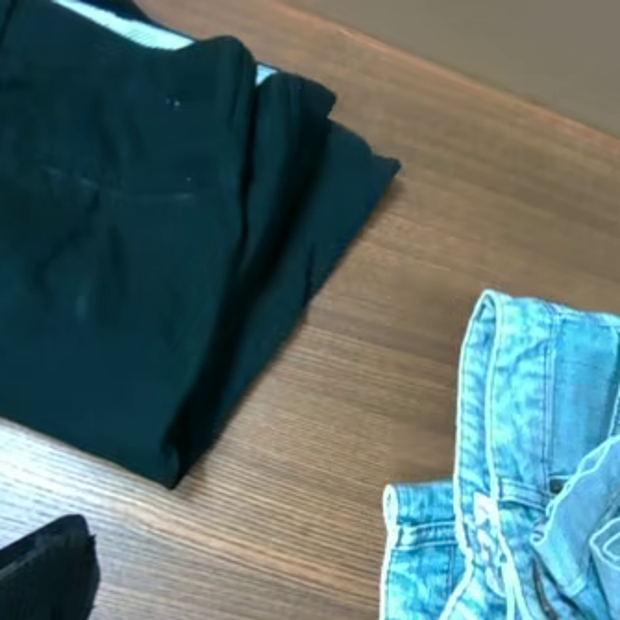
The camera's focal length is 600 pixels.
Q: Is the black garment near (84, 206) beyond where the jaws end up after a 10 centimeters advance along their pointing direction?
A: yes
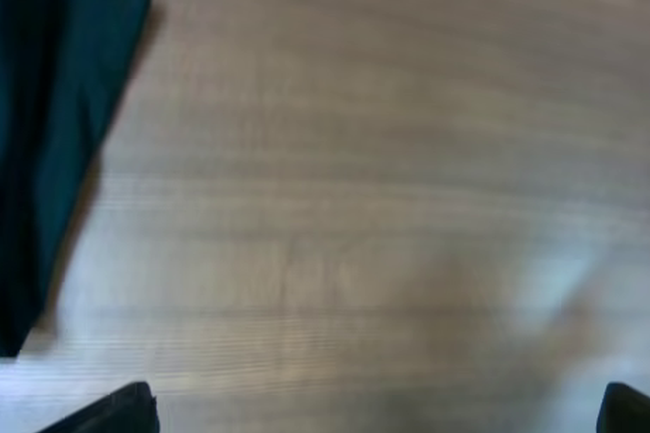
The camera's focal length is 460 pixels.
Q: Is the black garment near (31, 45) beyond where the jaws end up after a 10 centimeters advance along their pointing direction?
A: yes
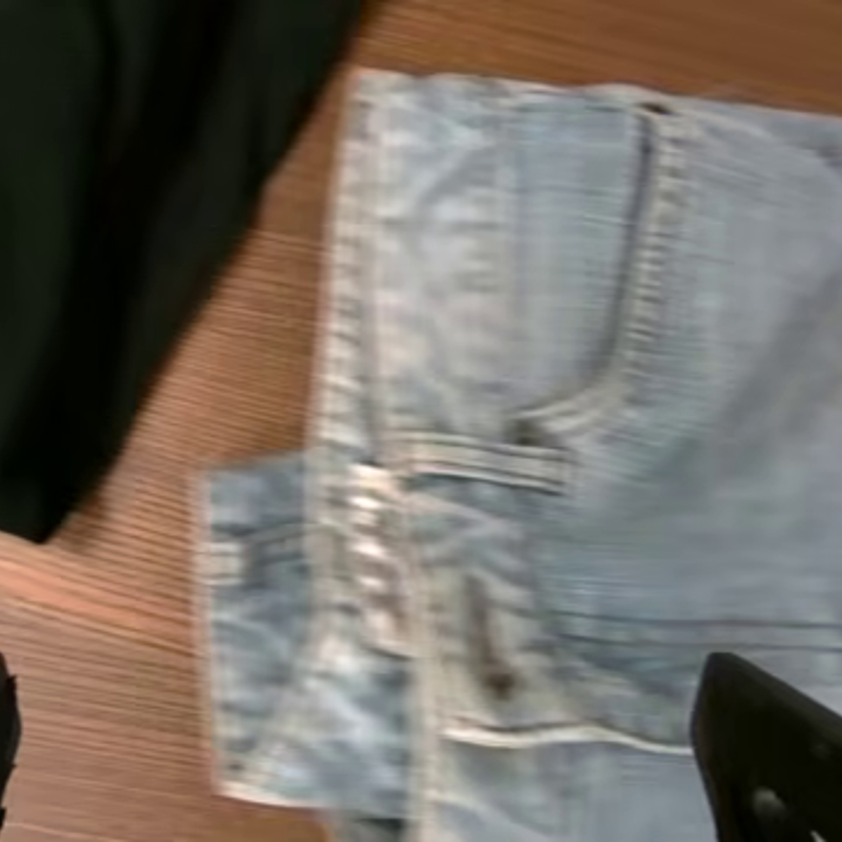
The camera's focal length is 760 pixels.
Q: Is the denim near (712, 429) beyond where the jaws end up after a 31 centimeters advance along their pointing direction?
A: no
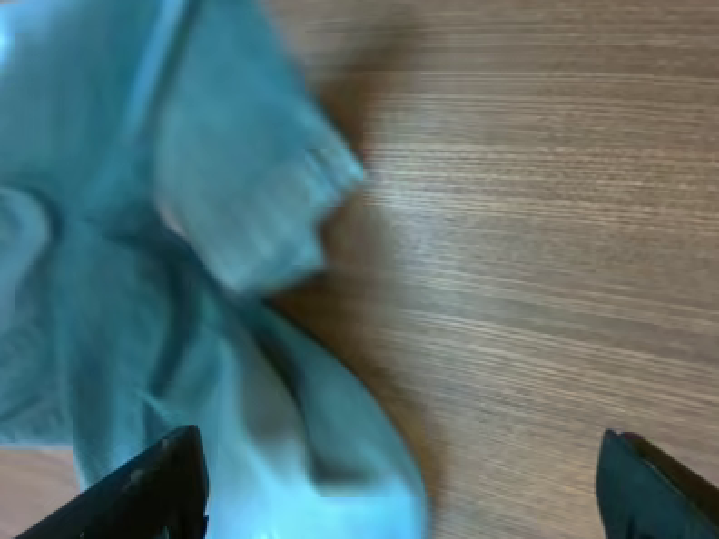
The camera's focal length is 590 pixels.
Q: Is the denim near (100, 167) beyond where the jaws end up after a 30 centimeters advance along their pointing direction?
A: no
